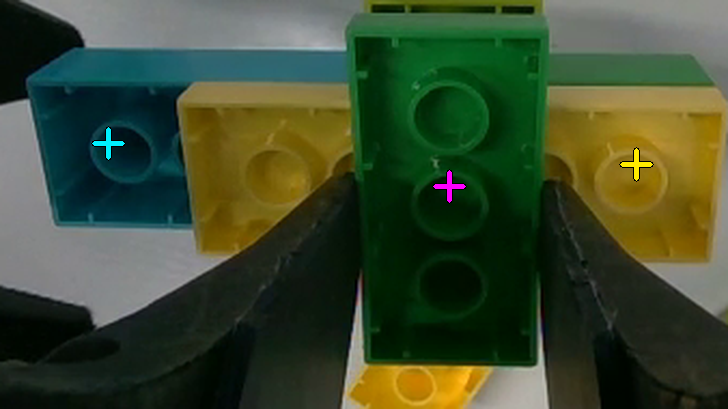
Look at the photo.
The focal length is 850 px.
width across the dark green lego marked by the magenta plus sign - 3.0 cm
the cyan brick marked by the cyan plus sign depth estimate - 16.3 cm
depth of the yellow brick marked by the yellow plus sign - 15.7 cm
